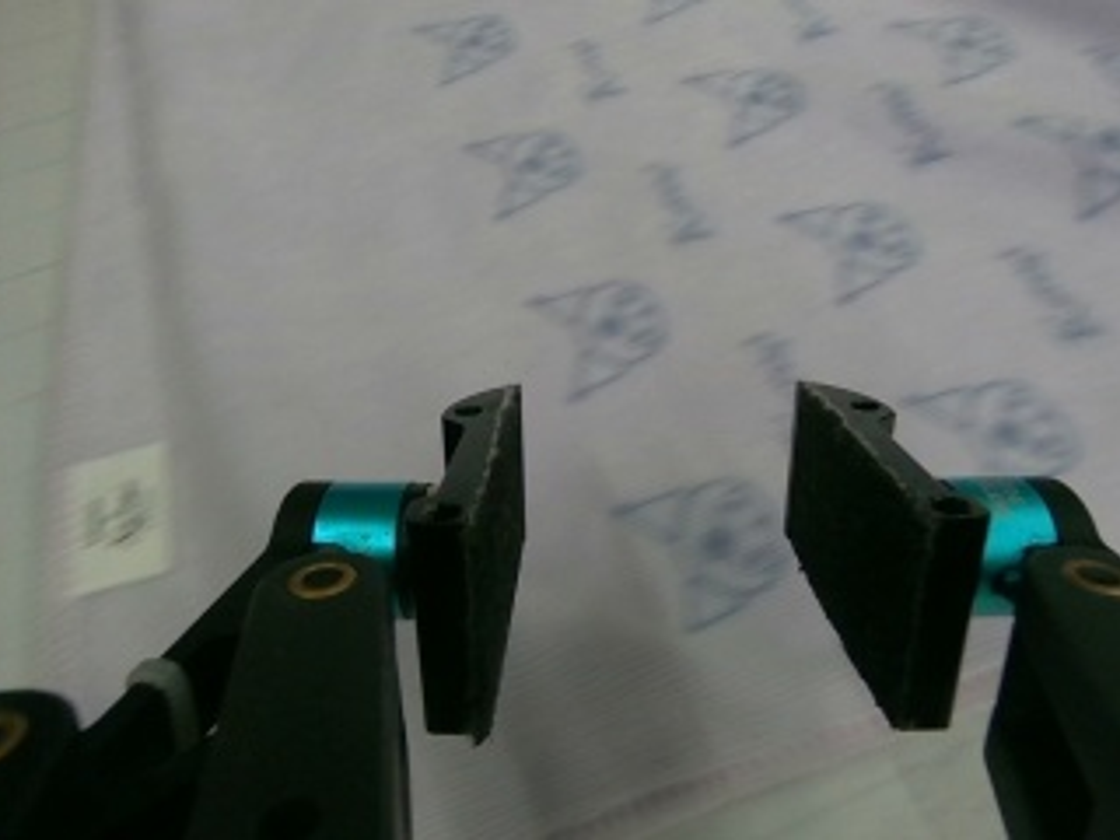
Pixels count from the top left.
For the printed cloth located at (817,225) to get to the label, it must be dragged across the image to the left.
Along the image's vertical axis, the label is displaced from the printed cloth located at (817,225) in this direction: down.
